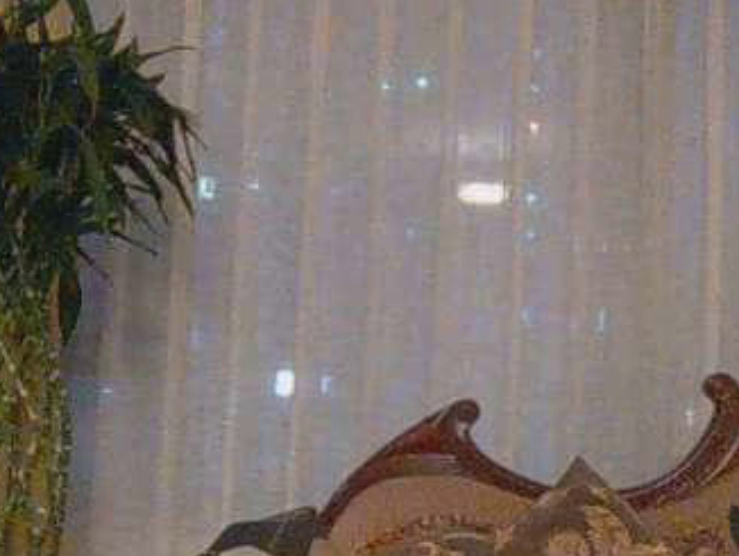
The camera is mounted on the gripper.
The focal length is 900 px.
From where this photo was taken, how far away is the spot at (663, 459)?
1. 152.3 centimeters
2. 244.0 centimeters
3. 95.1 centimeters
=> 2. 244.0 centimeters
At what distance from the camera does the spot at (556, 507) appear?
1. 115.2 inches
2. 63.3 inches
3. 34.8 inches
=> 2. 63.3 inches
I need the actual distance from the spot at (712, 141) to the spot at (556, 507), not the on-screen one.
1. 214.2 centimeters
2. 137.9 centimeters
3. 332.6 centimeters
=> 2. 137.9 centimeters
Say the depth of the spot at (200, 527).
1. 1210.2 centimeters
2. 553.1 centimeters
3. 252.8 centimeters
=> 3. 252.8 centimeters
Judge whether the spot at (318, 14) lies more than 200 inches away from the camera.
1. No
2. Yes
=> 1. No
